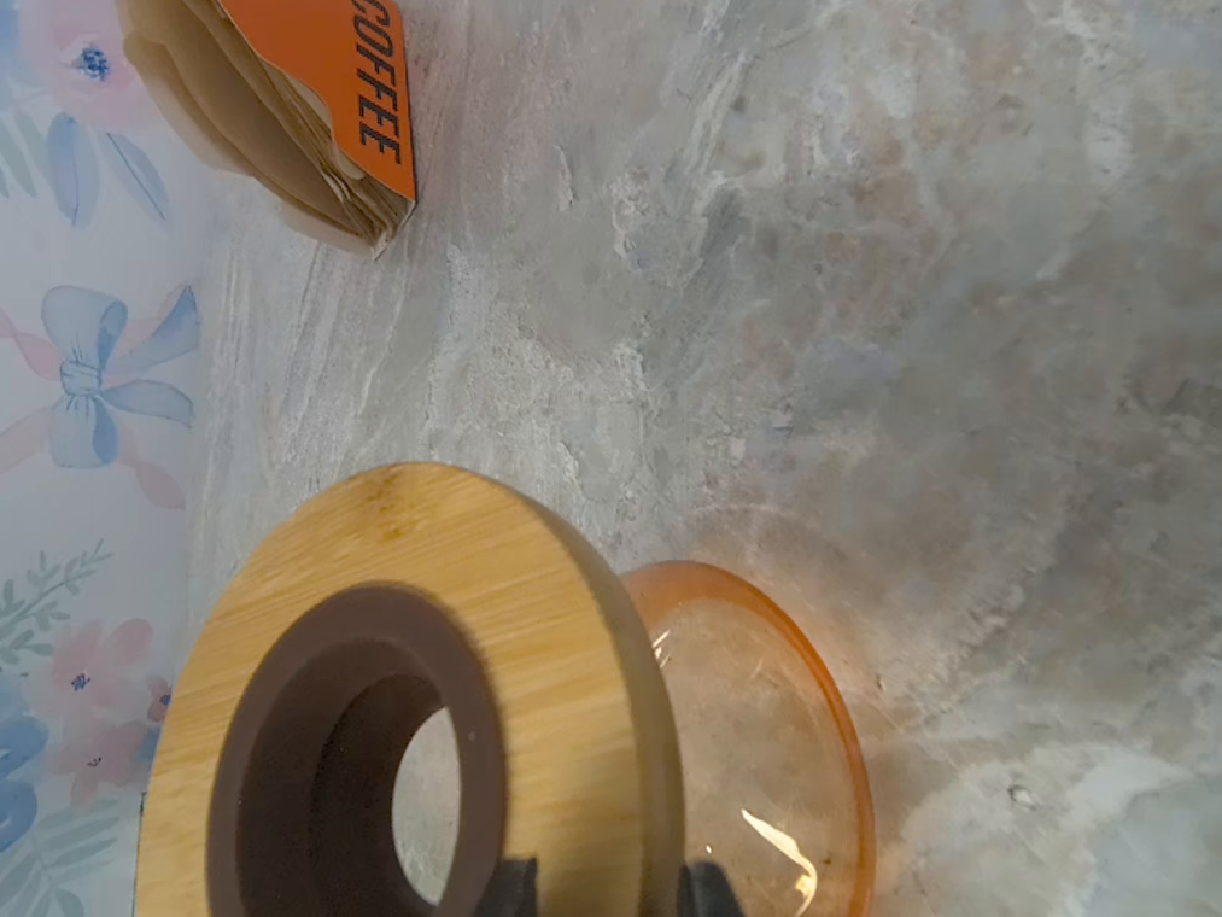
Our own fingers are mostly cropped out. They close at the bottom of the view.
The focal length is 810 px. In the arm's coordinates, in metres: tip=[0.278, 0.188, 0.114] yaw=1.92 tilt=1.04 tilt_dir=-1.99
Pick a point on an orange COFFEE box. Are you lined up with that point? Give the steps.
Orange COFFEE box: at (314, 47)
Going straight down, the gripper lands at: (598, 907)
Error right in the picture ≈ -0.247 m
Error up in the picture ≈ 0.255 m
Picture right, in the arm's axes = (cos(yaw), sin(yaw)) = (cos(1.92), sin(1.92)) = (-0.342, 0.940)
Picture up, in the arm's axes = (-sin(yaw), cos(yaw)) = (-0.940, -0.342)
Move = error right · picture right + error up · picture up = -0.247 · (-0.342, 0.940) + 0.255 · (-0.940, -0.342) = (-0.155, -0.319) m
New position = tip + move = (0.278, 0.188) + (-0.155, -0.319) = (0.123, -0.131) m
Length of the move = √((-0.155)² + (-0.319)²) = 0.355 m
Lined up (within 0.02 m)? 0.355 ≥ 0.02, so no
